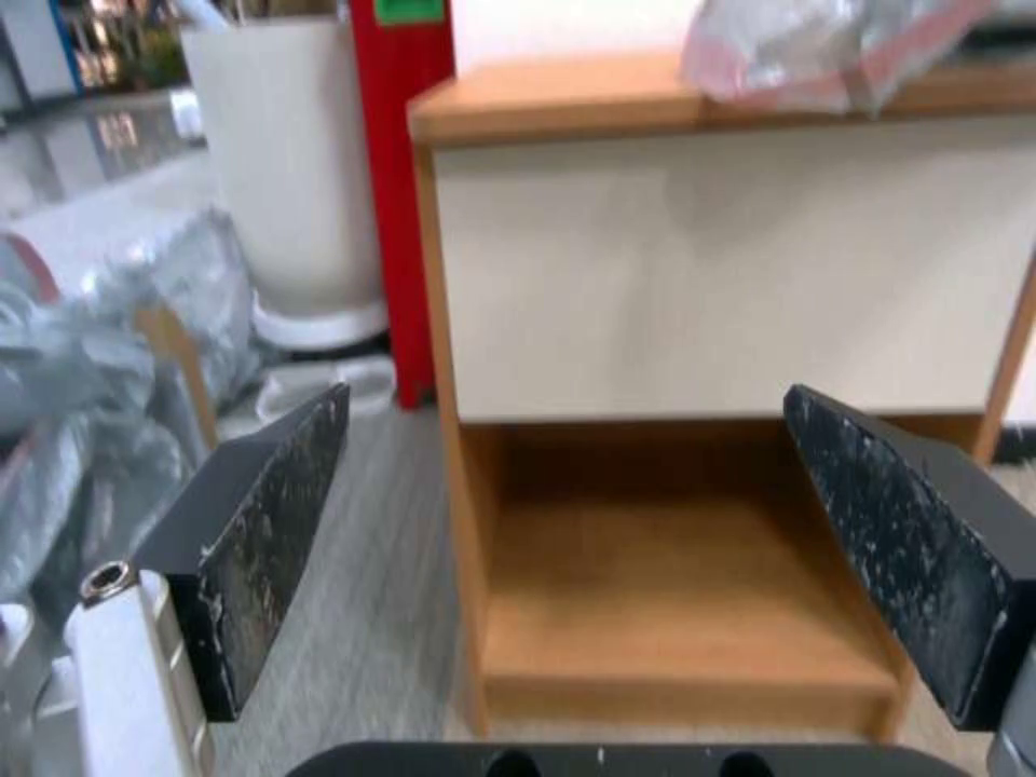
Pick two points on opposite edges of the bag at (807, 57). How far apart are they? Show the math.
Real size ~ 13.3 cm
Opposite edges: (682, 57), (941, 57)
Apparent size = 941 - 682 = 259 px
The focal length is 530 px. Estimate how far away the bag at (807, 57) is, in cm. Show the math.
Distance from the camera = focal length * real size / apparent size = 530 * 13.3 / 259 = 27.2 cm
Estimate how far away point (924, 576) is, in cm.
8.3
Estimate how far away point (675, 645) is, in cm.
49.3
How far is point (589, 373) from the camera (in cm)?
36.4
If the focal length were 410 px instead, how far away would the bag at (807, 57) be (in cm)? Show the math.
Distance from the camera = focal length * real size / apparent size = 410 * 13.3 / 259 = 21.1 cm
